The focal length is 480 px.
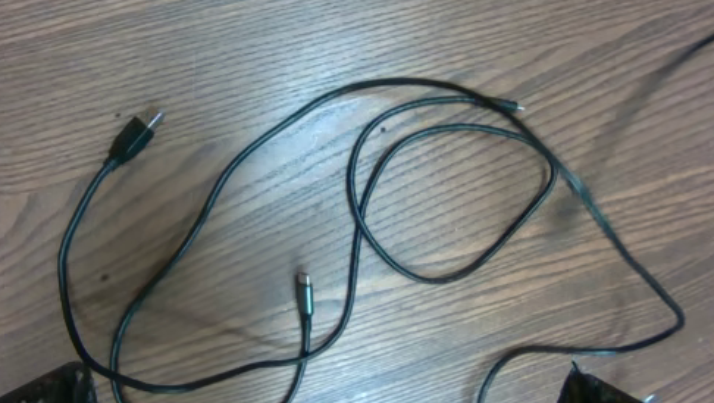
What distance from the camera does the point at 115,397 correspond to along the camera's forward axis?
12.10 inches

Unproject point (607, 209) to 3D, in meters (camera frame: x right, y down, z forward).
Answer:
(0.193, 0.007, 0.377)

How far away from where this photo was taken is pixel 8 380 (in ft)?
0.968

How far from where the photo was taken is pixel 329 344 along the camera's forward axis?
33.6 centimetres

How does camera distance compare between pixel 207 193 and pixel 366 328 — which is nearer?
pixel 207 193

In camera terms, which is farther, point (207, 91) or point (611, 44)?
point (611, 44)

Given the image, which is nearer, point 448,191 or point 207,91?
point 207,91

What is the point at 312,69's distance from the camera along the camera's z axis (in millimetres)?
325

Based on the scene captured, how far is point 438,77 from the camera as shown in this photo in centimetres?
34.3

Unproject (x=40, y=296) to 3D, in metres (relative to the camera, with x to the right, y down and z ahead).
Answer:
(-0.206, 0.061, 0.297)

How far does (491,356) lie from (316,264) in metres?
0.154

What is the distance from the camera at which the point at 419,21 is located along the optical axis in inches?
13.31

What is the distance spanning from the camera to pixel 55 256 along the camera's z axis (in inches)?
11.70

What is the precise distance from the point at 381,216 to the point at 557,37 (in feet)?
0.606

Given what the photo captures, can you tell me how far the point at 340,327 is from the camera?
0.337 metres

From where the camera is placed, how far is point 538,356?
372 millimetres

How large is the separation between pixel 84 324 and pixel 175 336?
0.193 ft

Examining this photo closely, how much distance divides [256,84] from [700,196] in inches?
14.09

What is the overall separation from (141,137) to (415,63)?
7.43 inches

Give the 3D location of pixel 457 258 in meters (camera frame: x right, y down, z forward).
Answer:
(0.074, 0.042, 0.354)

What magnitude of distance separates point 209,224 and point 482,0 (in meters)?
0.246
